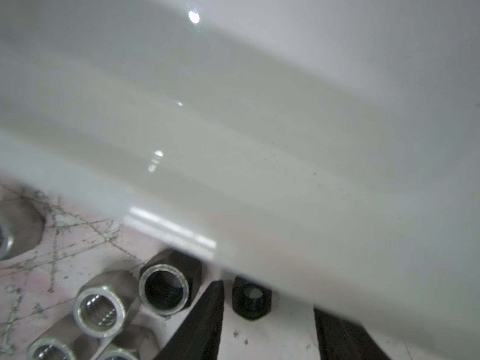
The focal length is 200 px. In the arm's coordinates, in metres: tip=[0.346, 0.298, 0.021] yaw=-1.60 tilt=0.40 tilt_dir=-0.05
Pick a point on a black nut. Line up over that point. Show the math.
Black nut: at (250, 295)
Where the gripper would land: (268, 292)
Error right in the picture ≈ -0.008 m
Error up in the picture ≈ -0.003 m
Picture right, in the arm's axes = (cos(yaw), sin(yaw)) = (cos(-1.60), sin(-1.60)) = (-0.029, -1.000)
Picture up, in the arm's axes = (-sin(yaw), cos(yaw)) = (1.000, -0.029)
Move = error right × picture right + error up × picture up = -0.008 × (-0.029, -1.000) + (-0.003) × (1.000, -0.029) = (-0.003, 0.008) m
Target = tip + move = (0.346, 0.298) + (-0.003, 0.008) = (0.343, 0.306) m
Length of the move = √((-0.003)² + 0.008²) = 0.009 m
Lined up already (within 0.02 m)? 0.009 < 0.02, so yes
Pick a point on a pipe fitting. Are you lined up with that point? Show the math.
Pipe fitting: at (63, 343)
Where the gripper would land: (268, 292)
Error right in the picture ≈ -0.092 m
Error up in the picture ≈ -0.020 m
Picture right, in the arm's axes = (cos(yaw), sin(yaw)) = (cos(-1.60), sin(-1.60)) = (-0.029, -1.000)
Picture up, in the arm's axes = (-sin(yaw), cos(yaw)) = (1.000, -0.029)
Move = error right × picture right + error up × picture up = -0.092 × (-0.029, -1.000) + (-0.020) × (1.000, -0.029) = (-0.017, 0.093) m
Target = tip + move = (0.346, 0.298) + (-0.017, 0.093) = (0.329, 0.391) m
Length of the move = √((-0.017)² + 0.093²) = 0.095 m
Lined up (within 0.02 m)? 0.095 ≥ 0.02, so no
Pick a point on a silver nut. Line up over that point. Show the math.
Silver nut: at (103, 310)
Where the gripper would land: (268, 292)
Error right in the picture ≈ -0.078 m
Error up in the picture ≈ -0.008 m
Picture right, in the arm's axes = (cos(yaw), sin(yaw)) = (cos(-1.60), sin(-1.60)) = (-0.029, -1.000)
Picture up, in the arm's axes = (-sin(yaw), cos(yaw)) = (1.000, -0.029)
Move = error right × picture right + error up × picture up = -0.078 × (-0.029, -1.000) + (-0.008) × (1.000, -0.029) = (-0.006, 0.078) m
Target = tip + move = (0.346, 0.298) + (-0.006, 0.078) = (0.340, 0.376) m
Length of the move = √((-0.006)² + 0.078²) = 0.078 m
Lined up already (within 0.02 m)? 0.078 ≥ 0.02, so no
